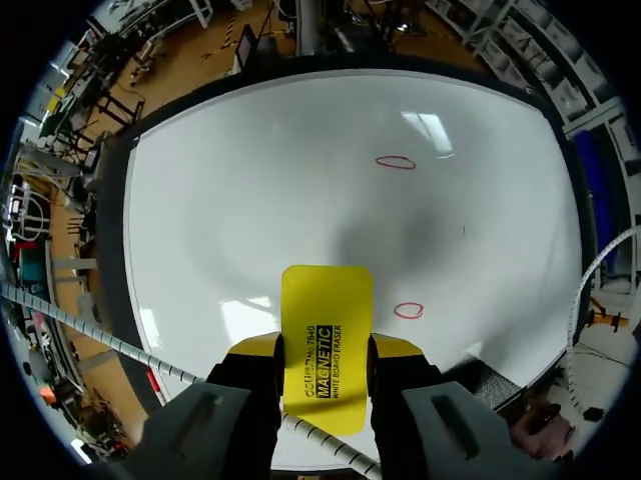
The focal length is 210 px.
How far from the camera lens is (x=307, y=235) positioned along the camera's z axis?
20.6 centimetres

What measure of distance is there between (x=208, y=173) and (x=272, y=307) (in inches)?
6.65

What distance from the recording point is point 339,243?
20.6cm

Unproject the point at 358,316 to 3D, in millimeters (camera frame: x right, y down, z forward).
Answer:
(16, 35, 99)

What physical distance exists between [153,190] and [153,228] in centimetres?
5.4

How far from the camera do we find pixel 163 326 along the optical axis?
0.657 ft

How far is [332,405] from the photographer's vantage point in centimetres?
8.6

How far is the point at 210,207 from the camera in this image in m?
0.21

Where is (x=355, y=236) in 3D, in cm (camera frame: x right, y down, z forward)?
(2.9, -0.8, 20.6)

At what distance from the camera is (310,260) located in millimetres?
205

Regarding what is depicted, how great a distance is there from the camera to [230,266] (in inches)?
8.05

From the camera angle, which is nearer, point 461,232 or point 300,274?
point 300,274

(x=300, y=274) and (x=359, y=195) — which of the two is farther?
(x=359, y=195)

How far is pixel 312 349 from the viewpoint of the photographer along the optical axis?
9.4 centimetres

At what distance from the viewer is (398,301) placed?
0.20m

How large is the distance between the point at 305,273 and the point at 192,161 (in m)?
0.22

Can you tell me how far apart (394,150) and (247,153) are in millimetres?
164

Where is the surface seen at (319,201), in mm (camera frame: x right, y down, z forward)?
(-6, -43, 208)

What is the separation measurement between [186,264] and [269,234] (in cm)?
10.9

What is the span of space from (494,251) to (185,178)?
1.299 ft
